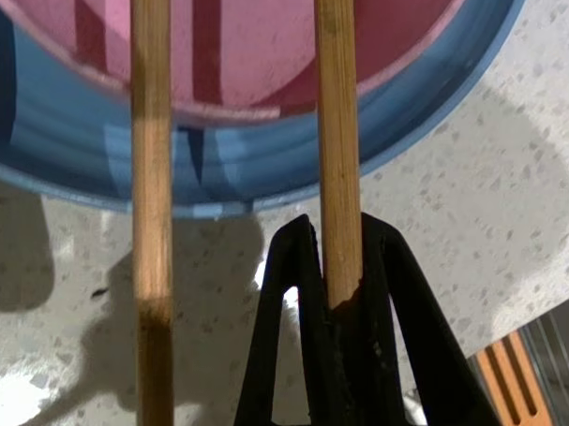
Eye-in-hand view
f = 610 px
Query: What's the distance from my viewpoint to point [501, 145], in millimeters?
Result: 207mm.
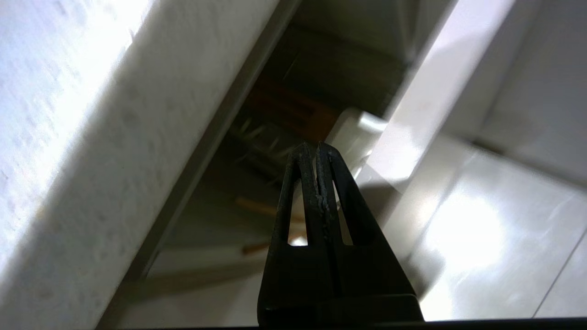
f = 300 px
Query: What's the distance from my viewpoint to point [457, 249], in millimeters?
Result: 789mm.
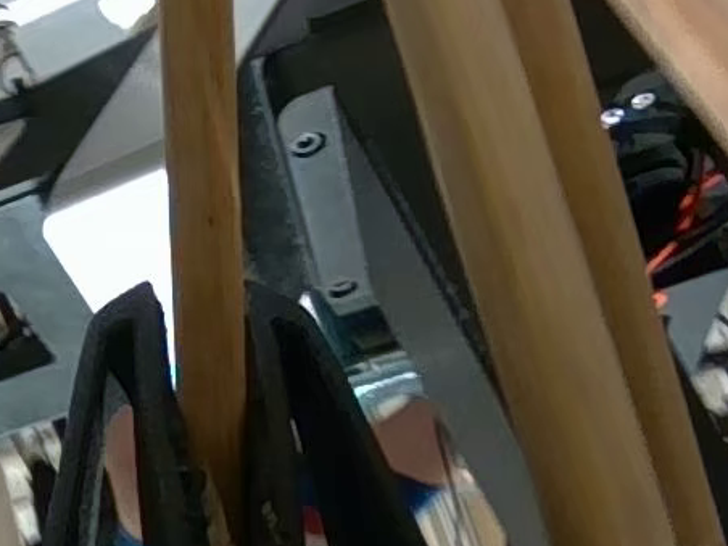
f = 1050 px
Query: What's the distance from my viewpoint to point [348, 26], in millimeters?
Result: 325mm.
